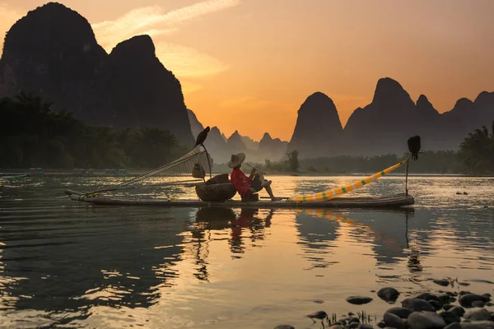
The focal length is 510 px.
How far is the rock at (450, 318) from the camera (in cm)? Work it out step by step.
Endpoints: (441, 317), (459, 317)
Physical size ~ 20.7 cm
Apparent size = 459 - 441 = 18 px
Depth = focal length * physical size / apparent size = 510 * 20.7 / 18 = 586.5 cm
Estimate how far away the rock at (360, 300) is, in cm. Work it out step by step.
Endpoints: (345, 300), (372, 300)
Physical size ~ 34.4 cm
Apparent size = 372 - 345 = 27 px
Depth = focal length * physical size / apparent size = 510 * 34.4 / 27 = 649.8 cm
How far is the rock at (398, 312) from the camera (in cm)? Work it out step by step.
Endpoints: (386, 311), (411, 311)
Physical size ~ 29.3 cm
Apparent size = 411 - 386 = 25 px
Depth = focal length * physical size / apparent size = 510 * 29.3 / 25 = 597.7 cm
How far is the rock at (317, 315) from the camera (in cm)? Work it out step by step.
Endpoints: (308, 317), (327, 313)
Physical size ~ 22.5 cm
Apparent size = sqrt((327 - 308)**2 + (317 - 313)**2) = 19 px
Depth = focal length * physical size / apparent size = 510 * 22.5 / 19 = 603.9 cm
